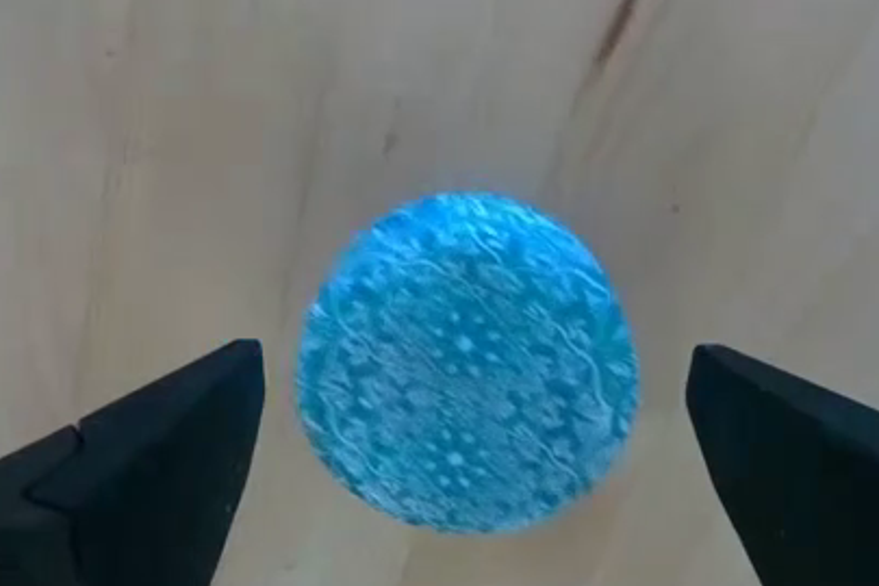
distance camera to the blue pot at (x=467, y=363) (millimetres) ... 113
